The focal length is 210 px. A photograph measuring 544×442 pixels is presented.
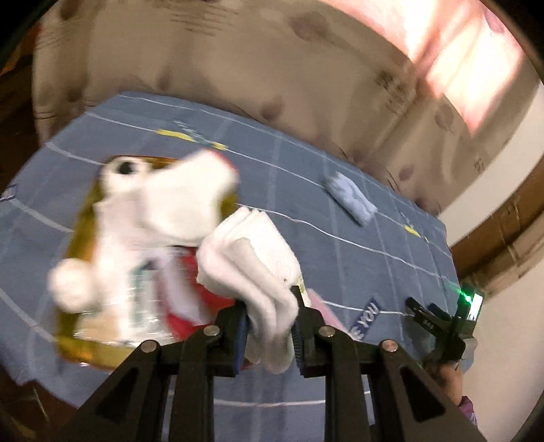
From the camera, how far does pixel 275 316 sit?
93 millimetres

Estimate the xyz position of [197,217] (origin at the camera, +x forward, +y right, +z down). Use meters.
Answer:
(0.169, -0.060, -0.015)

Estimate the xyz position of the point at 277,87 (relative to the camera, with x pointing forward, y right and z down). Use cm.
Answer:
(39.1, 2.1, -33.6)

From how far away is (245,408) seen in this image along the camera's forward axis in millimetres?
150

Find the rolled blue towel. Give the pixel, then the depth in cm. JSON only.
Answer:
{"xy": [350, 199], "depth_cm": 38.2}

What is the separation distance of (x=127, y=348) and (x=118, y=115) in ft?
1.46

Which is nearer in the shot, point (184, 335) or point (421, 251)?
point (184, 335)

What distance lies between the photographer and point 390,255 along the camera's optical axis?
0.38m

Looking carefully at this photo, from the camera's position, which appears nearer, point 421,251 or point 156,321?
point 156,321

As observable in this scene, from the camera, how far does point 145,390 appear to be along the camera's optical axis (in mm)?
42

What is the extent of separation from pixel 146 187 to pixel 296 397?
10.32 inches

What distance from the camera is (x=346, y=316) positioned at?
0.25m

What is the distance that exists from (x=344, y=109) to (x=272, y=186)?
0.29 metres

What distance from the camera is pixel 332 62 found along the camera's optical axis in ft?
1.06

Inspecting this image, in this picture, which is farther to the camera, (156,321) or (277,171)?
(277,171)

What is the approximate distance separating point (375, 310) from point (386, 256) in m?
0.13

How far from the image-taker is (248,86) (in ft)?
1.28

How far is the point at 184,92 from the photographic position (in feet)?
1.30
